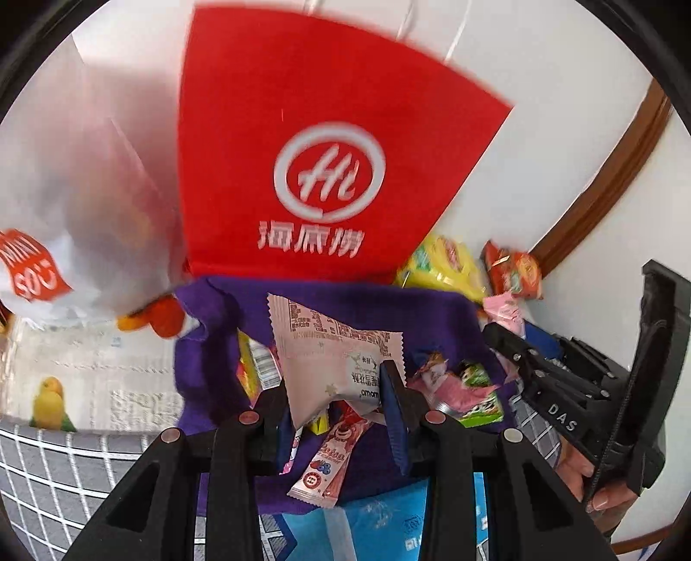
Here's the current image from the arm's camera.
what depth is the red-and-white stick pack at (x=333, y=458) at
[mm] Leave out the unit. 181
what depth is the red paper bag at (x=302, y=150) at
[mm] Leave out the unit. 161
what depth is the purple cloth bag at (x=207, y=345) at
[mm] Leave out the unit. 198
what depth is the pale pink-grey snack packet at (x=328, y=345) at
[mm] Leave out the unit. 102
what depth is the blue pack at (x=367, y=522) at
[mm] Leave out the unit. 135
